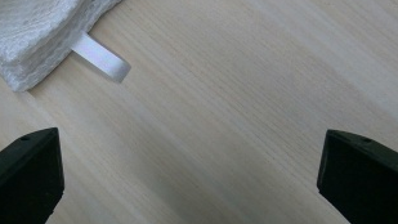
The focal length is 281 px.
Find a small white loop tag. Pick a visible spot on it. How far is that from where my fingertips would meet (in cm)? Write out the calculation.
Where the fingertips would meet: at (187, 138), depth ≈ 11.2 cm
Small white loop tag: at (103, 61), depth ≈ 14.2 cm
Forward = object depth − fingertip depth = 14.2 − 11.2 = 3.0 cm
Right of the fingertips ≈ -4.0 cm
Down from the fingertips ≈ -3.7 cm
Distance = √(forward² + right² + down²) = √(3.0² + (-4.0)² + (-3.7)²) = 6.2 cm
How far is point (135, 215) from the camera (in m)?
0.138
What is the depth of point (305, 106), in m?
0.131
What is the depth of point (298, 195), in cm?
12.9
